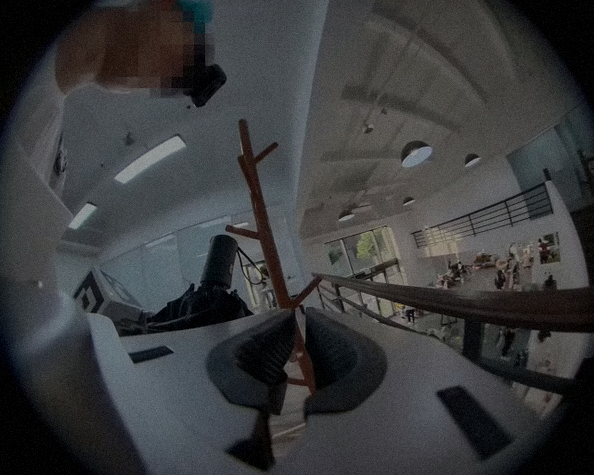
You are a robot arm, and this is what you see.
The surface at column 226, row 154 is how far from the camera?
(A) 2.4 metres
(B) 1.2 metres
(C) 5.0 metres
(A)
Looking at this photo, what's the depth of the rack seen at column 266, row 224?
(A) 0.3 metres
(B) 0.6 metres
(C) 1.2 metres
(A)
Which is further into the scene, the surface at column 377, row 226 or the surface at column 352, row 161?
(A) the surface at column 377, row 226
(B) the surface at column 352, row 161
(A)
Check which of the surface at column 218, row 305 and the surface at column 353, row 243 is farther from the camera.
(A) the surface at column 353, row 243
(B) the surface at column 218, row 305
(A)
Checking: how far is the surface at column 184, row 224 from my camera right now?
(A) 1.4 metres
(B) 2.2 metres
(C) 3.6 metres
(B)
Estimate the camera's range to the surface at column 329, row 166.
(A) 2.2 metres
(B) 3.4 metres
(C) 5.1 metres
(B)
